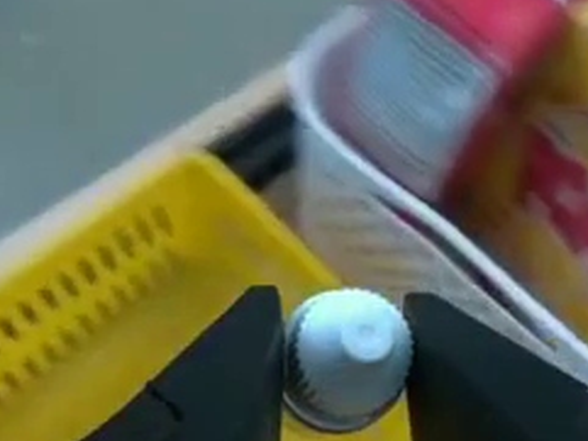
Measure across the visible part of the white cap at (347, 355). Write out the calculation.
Real span ~ 1.8 cm
Opposite edges: (345, 433), (350, 289)
Span in pixels = sqrt((350 - 345)**2 + (433 - 289)**2) = 144 px
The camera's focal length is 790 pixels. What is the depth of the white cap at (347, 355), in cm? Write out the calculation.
Distance = focal length * real span / span in pixels = 790 * 1.8 / 144 = 9.9 cm
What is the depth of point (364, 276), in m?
0.264
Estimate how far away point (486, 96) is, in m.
0.190
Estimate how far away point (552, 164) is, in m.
0.218
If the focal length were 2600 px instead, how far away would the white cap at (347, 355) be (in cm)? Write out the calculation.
Distance = focal length * real span / span in pixels = 2600 * 1.8 / 144 = 32.5 cm
